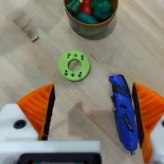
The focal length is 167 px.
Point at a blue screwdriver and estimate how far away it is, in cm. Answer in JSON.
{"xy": [125, 111], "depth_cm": 43.1}
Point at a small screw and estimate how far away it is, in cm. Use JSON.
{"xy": [35, 38], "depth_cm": 49.5}
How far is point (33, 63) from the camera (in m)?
0.484
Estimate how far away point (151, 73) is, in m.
0.498
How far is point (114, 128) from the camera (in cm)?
46.7
